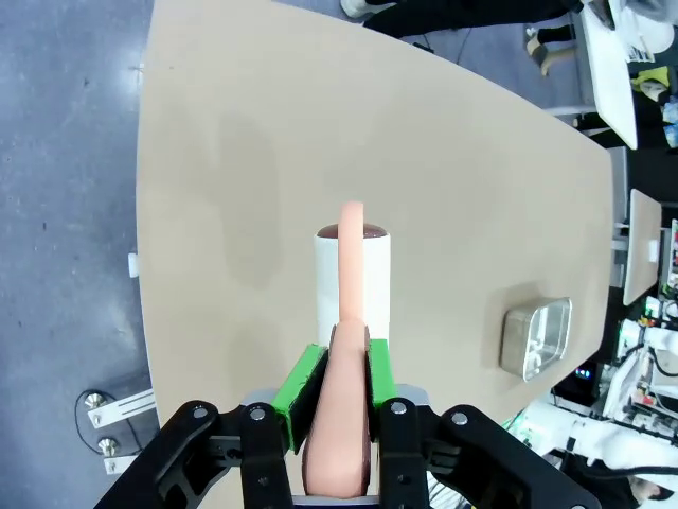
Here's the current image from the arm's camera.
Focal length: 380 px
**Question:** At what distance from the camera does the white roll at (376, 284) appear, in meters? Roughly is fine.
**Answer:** 0.20 meters

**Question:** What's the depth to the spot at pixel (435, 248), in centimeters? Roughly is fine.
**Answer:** 47 centimeters

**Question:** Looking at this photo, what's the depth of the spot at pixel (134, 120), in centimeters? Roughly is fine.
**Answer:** 94 centimeters

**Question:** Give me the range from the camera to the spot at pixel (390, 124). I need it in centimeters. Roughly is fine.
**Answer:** 41 centimeters

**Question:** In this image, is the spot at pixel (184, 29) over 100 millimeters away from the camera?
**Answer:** yes

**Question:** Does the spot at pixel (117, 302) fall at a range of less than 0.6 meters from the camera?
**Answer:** no

